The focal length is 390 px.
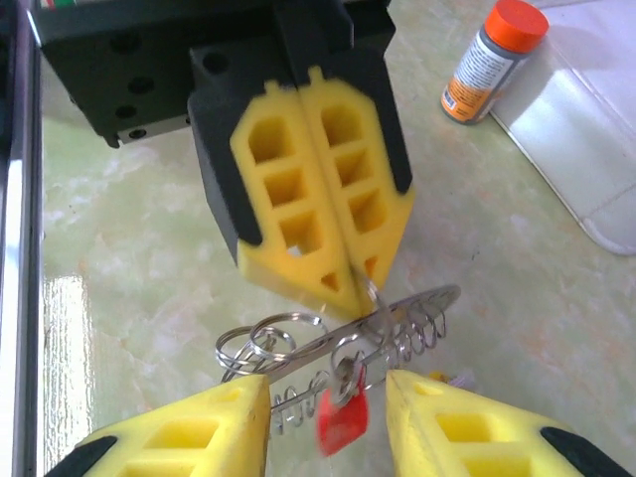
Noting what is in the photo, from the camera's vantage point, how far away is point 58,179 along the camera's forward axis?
300 millimetres

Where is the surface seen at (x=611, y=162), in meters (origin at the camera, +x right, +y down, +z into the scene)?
(0.253, -0.067, 0.332)

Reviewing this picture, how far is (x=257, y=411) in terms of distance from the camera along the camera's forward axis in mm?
80

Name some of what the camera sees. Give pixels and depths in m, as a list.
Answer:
- bench (119, 258): 0.280 m
- orange-capped bottle (474, 78): 0.371 m

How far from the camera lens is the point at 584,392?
0.980ft

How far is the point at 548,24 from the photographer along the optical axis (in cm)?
33.5

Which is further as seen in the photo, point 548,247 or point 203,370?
point 548,247

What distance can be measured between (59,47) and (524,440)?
118 mm

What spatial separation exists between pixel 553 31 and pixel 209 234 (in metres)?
0.37

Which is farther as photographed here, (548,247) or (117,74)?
(548,247)

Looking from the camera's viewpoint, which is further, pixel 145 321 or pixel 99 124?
pixel 145 321

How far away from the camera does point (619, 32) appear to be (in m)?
0.39

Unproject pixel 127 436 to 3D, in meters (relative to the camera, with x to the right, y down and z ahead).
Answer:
(-0.032, 0.033, 0.064)

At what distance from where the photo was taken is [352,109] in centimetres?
10.1

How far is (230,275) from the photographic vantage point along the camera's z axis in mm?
289

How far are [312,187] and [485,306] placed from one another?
0.27 meters

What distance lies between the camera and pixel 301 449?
0.803 feet

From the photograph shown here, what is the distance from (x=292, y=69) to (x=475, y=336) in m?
0.27
